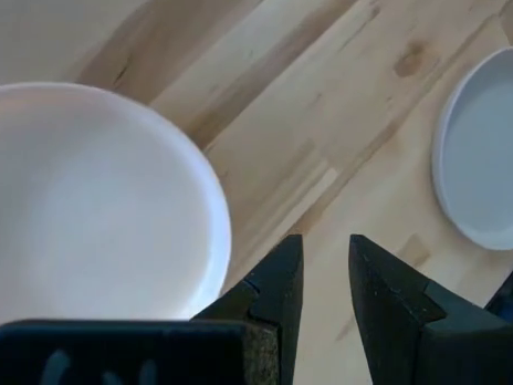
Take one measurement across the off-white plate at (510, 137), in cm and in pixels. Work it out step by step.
Actual size ≈ 18.7 cm
Opposite edges: (508, 49), (508, 248)
Apparent size = 248 − 49 = 199 px
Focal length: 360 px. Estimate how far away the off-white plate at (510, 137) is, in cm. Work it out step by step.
Depth = focal length × actual size / apparent size = 360 × 18.7 / 199 = 33.8 cm
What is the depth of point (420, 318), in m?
0.060
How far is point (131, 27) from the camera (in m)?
0.216
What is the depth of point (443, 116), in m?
0.302
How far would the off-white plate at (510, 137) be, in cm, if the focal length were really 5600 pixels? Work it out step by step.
Depth = focal length × actual size / apparent size = 5600 × 18.7 / 199 = 526.2 cm
